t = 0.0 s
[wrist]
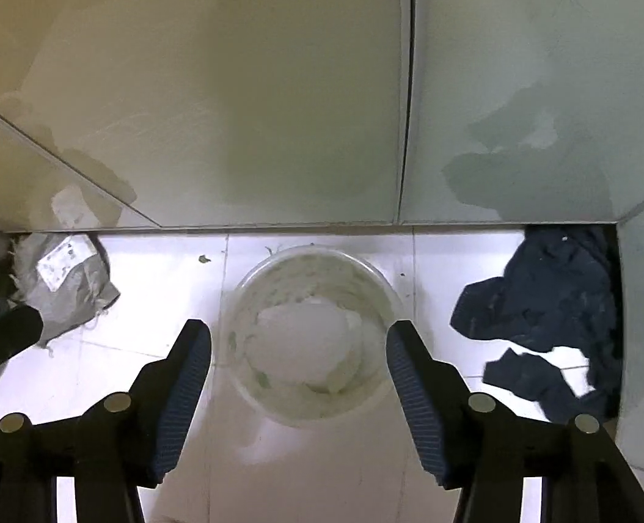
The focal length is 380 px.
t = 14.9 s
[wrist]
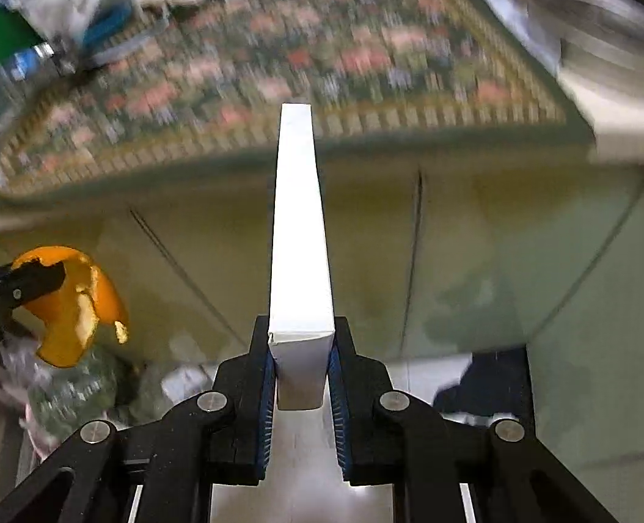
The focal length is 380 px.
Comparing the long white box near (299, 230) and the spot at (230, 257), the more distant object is the spot at (230, 257).
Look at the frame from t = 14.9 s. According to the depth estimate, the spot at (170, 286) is 55 cm from the camera.
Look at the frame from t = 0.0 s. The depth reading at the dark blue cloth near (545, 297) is 45 cm.
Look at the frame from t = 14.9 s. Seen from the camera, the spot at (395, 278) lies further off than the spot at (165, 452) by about 46 cm.
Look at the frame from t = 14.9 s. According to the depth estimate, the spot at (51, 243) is 43 cm from the camera.
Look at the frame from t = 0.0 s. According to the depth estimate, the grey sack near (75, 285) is 53 cm from the camera.
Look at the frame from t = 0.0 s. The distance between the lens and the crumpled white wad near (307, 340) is 46 cm.
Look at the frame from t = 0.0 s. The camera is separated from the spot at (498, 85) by 20 cm.
